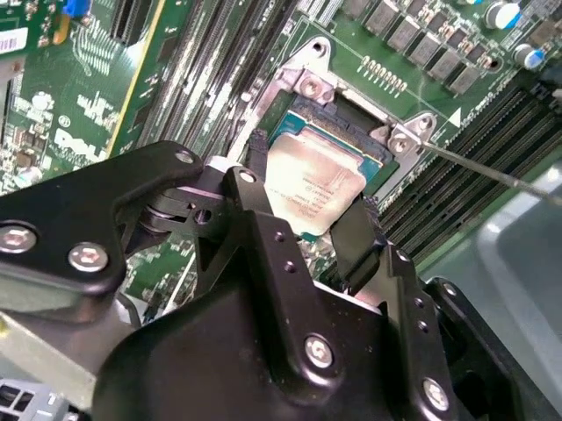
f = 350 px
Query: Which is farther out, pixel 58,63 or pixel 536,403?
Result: pixel 58,63
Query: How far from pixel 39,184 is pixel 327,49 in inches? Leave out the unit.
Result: 4.3
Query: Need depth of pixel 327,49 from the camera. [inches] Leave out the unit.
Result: 5.3
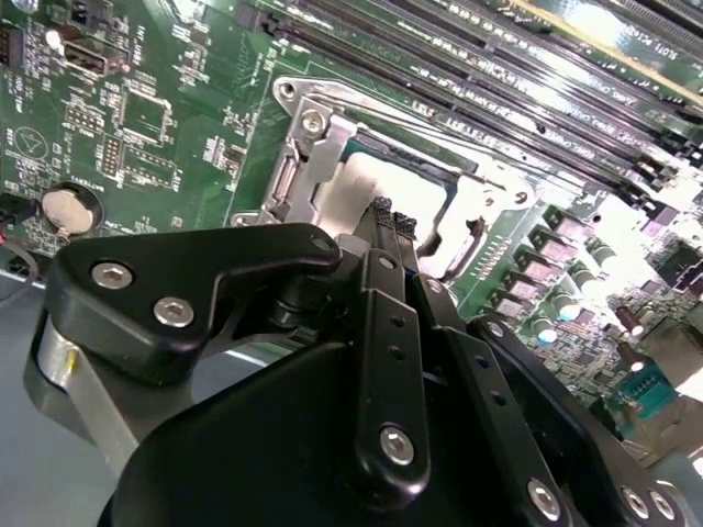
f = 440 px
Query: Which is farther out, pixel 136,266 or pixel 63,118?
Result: pixel 63,118
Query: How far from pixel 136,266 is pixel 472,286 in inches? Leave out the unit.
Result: 5.6
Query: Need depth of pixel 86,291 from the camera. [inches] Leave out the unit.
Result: 2.6
